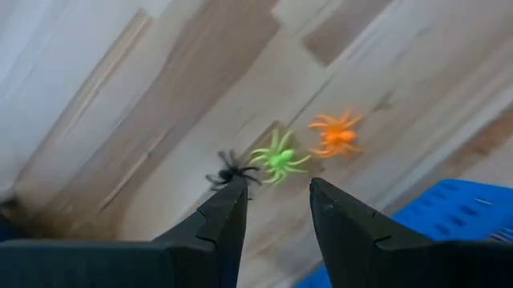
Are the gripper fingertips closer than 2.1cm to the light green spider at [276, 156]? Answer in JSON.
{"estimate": false}

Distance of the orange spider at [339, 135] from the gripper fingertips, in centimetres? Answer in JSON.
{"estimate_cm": 6.1}

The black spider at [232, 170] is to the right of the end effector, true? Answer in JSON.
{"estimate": false}

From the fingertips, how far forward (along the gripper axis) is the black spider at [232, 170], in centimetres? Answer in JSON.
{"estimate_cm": 5.0}

